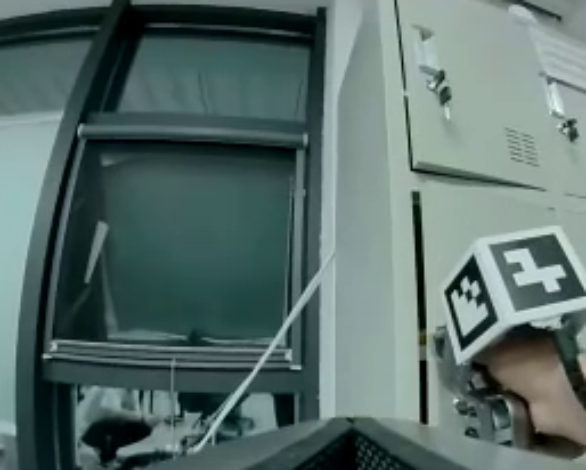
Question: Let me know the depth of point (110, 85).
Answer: 142 centimetres.

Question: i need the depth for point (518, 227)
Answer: About 45 centimetres.

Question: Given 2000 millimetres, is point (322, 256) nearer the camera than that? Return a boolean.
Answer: True

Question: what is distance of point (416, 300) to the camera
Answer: Around 41 centimetres.

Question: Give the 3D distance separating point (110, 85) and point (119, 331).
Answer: Best guess: 103 centimetres.

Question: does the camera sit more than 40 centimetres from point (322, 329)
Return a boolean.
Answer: True

